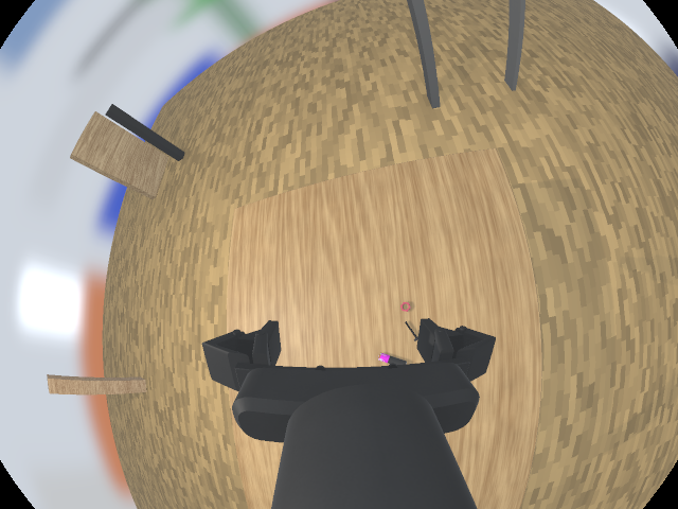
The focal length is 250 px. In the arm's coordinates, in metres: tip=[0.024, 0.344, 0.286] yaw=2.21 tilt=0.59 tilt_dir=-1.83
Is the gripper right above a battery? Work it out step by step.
Battery: at (391, 360)
Where the gripper would land: (403, 325)
Error right in the image: about -0.020 m
Error up in the image: about -0.061 m
Image right, in the arm's axes = (cos(yaw), sin(yaw)) = (cos(2.21), sin(2.21)) = (-0.597, 0.803)
Image up, in the arm's axes = (-sin(yaw), cos(yaw)) = (-0.803, -0.597)
Move = error right * image right + error up * image up = -0.020 * (-0.597, 0.803) + (-0.061) * (-0.803, -0.597) = (0.061, 0.020) m
Target = tip + move = (0.024, 0.344) + (0.061, 0.020) = (0.085, 0.364) m
Length of the move = sqrt(0.061^2 + 0.020^2) = 0.064 m
Lined up (within 0.02 m)? 0.064 >= 0.02, so no
